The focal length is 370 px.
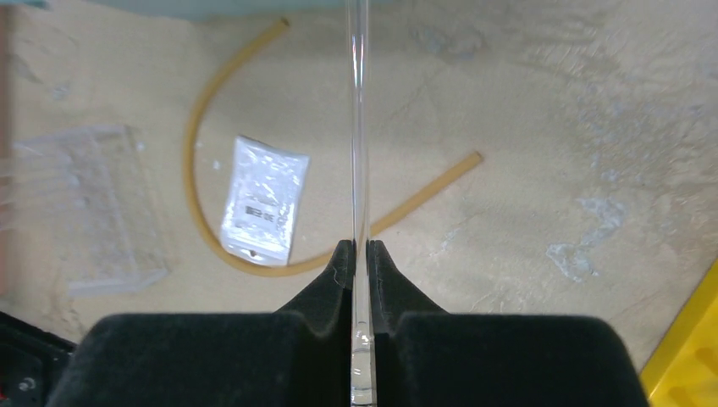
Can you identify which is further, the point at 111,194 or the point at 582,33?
the point at 111,194

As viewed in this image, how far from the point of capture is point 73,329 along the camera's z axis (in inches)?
14.51

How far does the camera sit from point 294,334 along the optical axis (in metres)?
0.035

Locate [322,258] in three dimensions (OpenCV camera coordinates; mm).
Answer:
(-34, 38, 288)

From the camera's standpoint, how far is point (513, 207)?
249mm

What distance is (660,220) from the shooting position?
23.0 cm

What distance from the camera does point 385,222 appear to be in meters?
0.270

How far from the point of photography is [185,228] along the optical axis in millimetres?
311

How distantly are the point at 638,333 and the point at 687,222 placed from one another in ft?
0.266

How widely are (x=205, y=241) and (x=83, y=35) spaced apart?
0.189 m

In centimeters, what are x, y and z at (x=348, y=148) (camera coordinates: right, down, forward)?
(-1.3, -4.4, 26.4)

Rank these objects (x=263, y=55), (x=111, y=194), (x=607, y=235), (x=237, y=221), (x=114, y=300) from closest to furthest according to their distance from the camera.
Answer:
(x=607, y=235) < (x=263, y=55) < (x=237, y=221) < (x=111, y=194) < (x=114, y=300)

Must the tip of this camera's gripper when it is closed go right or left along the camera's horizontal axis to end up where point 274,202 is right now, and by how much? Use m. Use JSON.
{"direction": "left", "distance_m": 0.069}

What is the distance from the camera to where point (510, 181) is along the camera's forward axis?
0.804 ft

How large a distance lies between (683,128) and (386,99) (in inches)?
7.11

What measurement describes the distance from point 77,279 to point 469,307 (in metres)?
0.365

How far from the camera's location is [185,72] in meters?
0.278

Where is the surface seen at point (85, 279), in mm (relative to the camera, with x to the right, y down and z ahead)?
(-270, 67, 350)

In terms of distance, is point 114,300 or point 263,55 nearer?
point 263,55

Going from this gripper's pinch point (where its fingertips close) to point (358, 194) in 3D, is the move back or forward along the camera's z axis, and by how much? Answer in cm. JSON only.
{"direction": "forward", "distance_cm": 11.6}

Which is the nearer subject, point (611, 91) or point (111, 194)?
point (611, 91)

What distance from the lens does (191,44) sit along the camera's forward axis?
0.890 feet

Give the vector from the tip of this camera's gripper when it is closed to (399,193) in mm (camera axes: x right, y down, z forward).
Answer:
(25, -27, 113)

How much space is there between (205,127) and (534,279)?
26.9 cm

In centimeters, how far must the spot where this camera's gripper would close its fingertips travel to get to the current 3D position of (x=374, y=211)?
12.2

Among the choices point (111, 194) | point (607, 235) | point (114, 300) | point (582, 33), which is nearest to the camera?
point (582, 33)

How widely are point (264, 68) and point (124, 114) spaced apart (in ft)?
0.431
